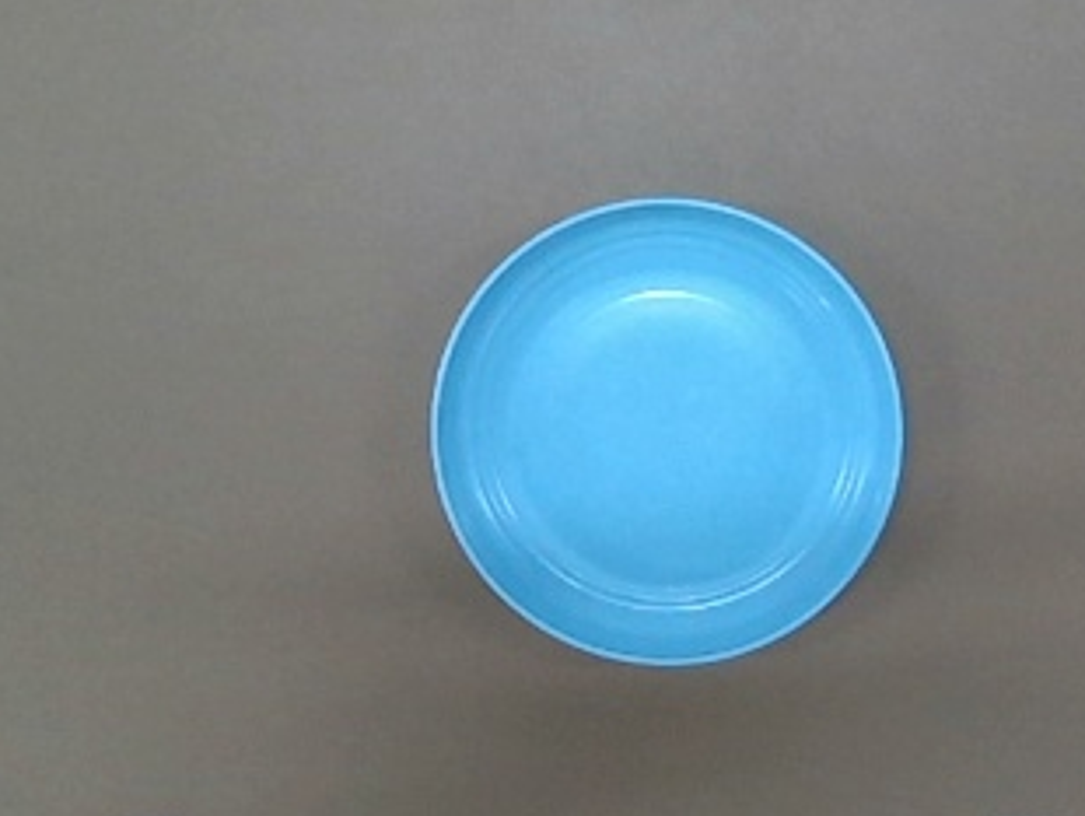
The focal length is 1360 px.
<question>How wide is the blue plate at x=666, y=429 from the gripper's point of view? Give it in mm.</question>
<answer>about 197 millimeters</answer>
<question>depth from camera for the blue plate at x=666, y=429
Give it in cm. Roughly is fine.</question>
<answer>about 59 centimeters</answer>
